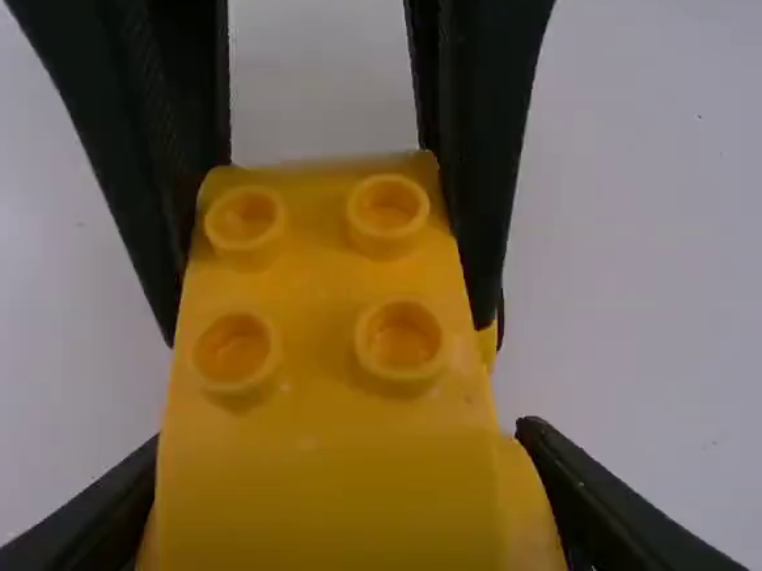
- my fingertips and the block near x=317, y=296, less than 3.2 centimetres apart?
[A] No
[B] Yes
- [A] No
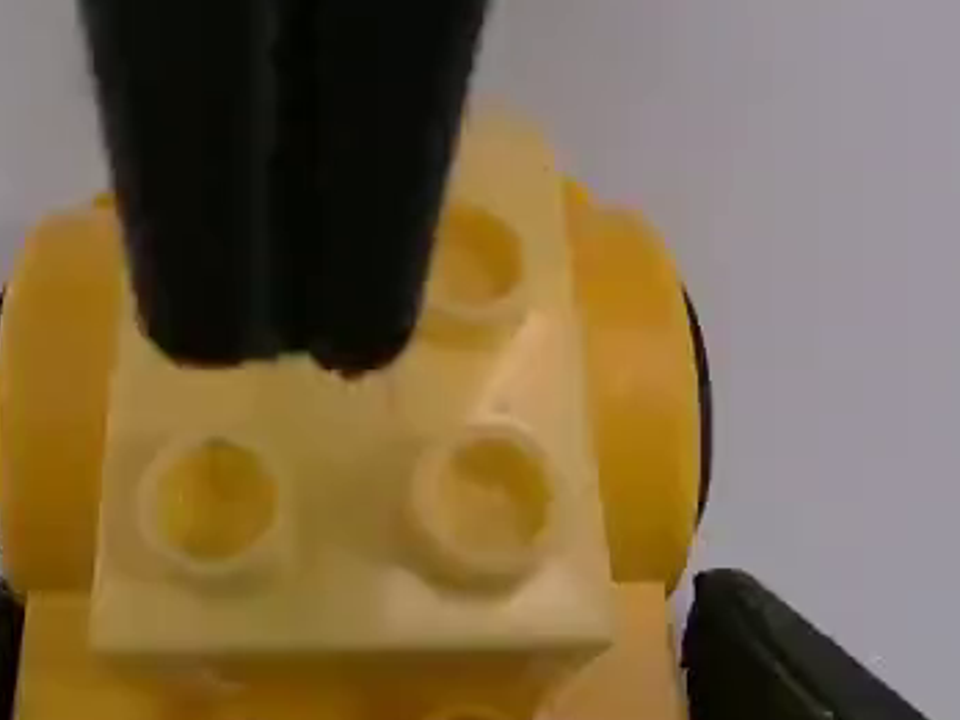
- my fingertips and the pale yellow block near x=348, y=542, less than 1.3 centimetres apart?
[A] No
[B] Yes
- [A] No
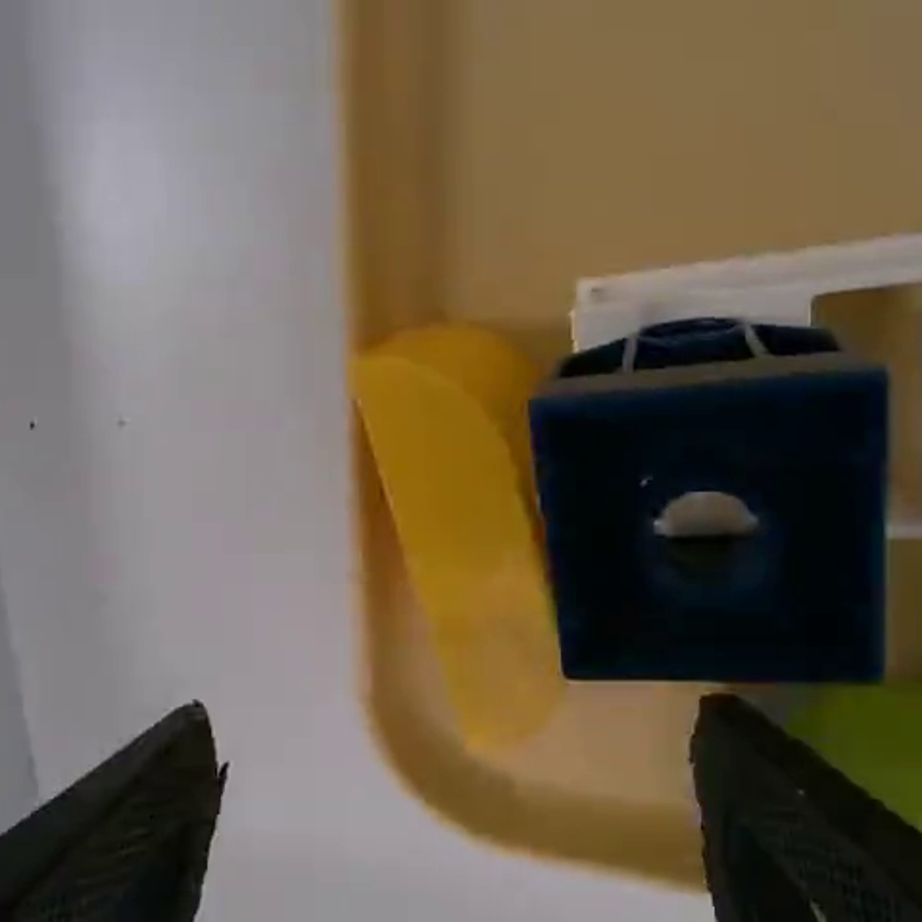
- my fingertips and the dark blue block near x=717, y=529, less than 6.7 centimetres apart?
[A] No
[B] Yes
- [B] Yes
